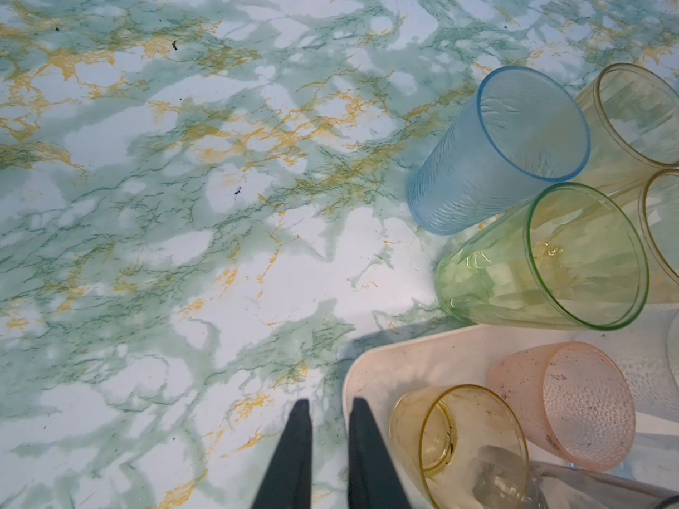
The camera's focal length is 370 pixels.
Input: I want to know how far point (433, 384) is from the camera.
Output: roughly 0.332 metres
Input: How much extra depth does point (418, 308) have over point (484, 154)?
Output: roughly 0.109 metres
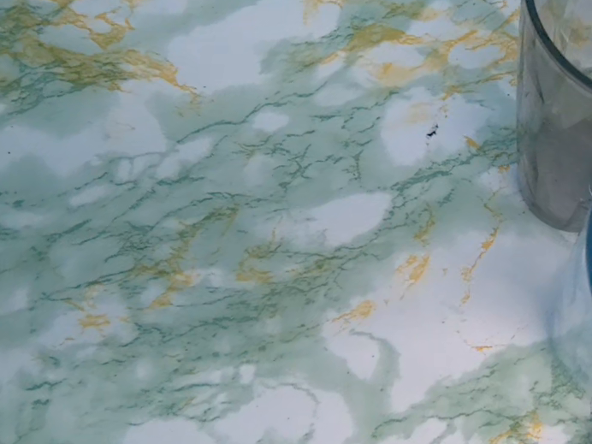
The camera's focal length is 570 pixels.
Input: I want to know how far point (392, 404) is from the camera.
Output: roughly 0.271 metres
